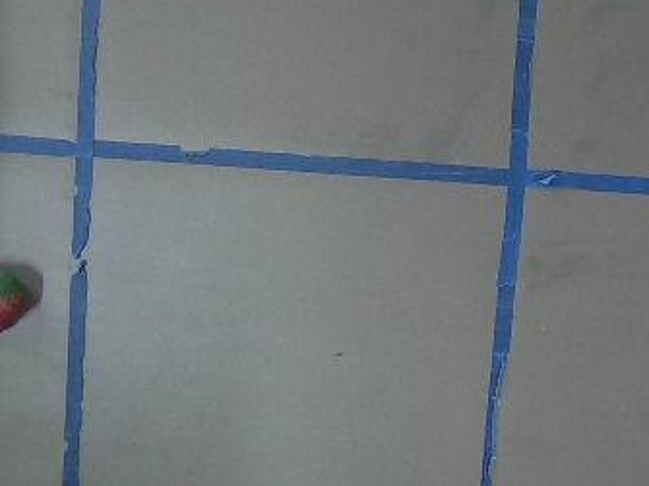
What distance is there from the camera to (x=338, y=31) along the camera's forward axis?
49.7 centimetres

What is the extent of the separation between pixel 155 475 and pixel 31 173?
0.616 ft

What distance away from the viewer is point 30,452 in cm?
55.0

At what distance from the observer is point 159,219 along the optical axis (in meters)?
0.523

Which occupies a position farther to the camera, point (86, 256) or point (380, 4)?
point (86, 256)

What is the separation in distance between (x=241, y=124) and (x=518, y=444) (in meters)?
0.241

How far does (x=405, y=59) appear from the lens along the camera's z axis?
49.4cm

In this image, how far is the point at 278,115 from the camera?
50.7 cm

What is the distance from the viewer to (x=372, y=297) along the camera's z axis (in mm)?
514

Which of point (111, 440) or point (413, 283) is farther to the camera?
point (111, 440)

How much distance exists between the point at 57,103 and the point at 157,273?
0.111 metres

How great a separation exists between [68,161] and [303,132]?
0.439ft

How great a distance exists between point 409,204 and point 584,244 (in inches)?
3.98

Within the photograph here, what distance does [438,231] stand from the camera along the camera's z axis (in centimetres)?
50.4

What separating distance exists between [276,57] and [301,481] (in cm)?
24.4

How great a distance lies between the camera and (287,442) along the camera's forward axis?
1.744 feet

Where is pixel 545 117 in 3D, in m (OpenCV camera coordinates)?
(0.123, -0.070, 0.489)

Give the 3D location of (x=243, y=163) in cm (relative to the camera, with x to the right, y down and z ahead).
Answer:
(-4.5, -4.5, 51.3)

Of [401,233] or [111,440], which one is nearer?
[401,233]

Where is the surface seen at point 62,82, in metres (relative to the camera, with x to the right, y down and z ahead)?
(-0.146, -0.091, 0.519)

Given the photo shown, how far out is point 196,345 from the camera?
53.0 cm
